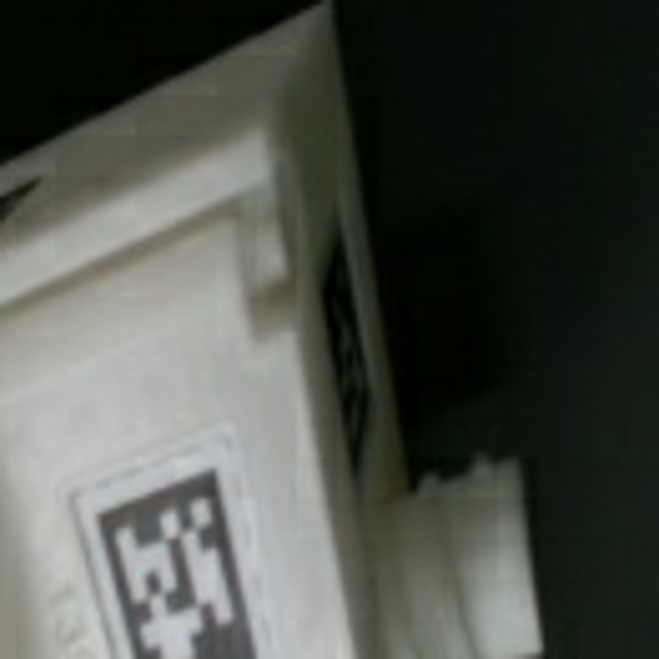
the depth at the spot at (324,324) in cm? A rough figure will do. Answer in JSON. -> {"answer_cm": 13}
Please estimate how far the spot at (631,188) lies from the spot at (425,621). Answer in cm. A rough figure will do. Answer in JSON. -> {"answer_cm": 6}
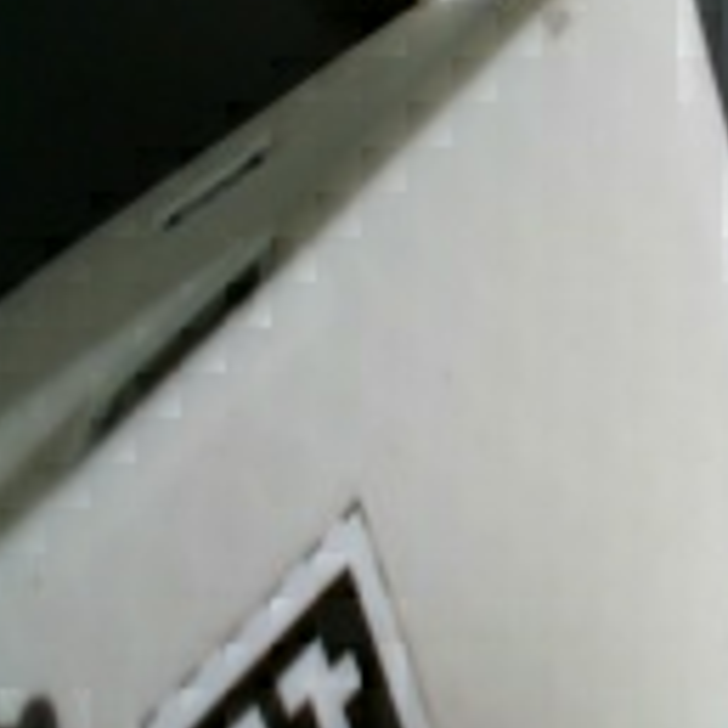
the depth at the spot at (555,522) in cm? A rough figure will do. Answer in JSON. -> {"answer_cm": 10}
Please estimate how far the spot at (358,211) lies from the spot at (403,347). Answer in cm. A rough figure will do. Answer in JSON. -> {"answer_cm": 1}
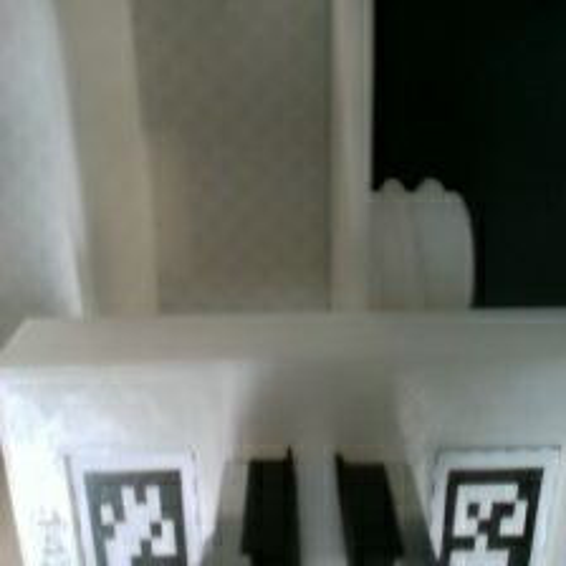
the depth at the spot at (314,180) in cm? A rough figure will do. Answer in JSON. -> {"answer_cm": 13}
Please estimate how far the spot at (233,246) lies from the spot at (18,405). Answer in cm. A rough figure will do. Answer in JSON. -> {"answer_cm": 7}
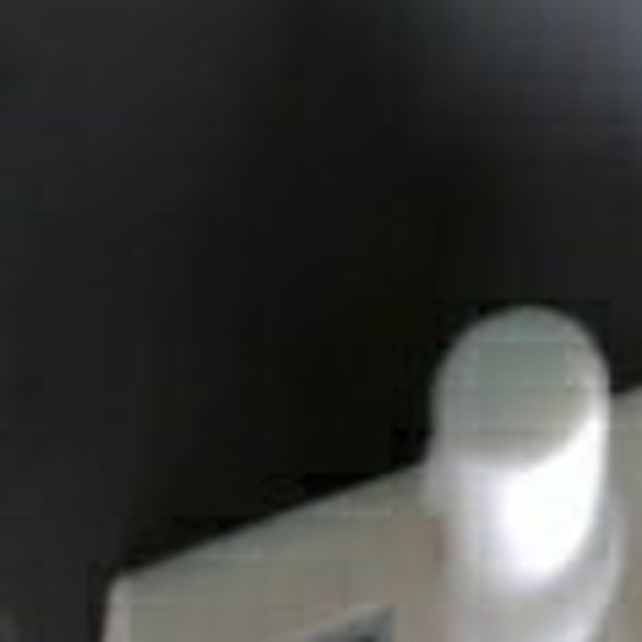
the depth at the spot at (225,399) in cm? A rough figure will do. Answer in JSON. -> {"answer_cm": 13}
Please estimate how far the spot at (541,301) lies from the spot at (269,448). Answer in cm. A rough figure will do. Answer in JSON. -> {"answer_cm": 4}
